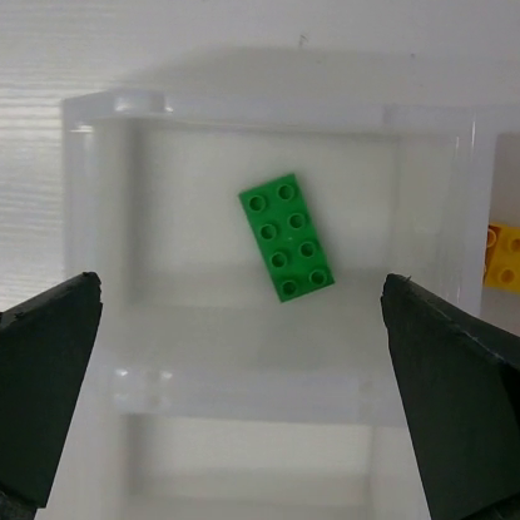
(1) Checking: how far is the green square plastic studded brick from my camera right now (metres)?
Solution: 0.259
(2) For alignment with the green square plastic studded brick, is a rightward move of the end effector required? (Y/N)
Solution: Y.
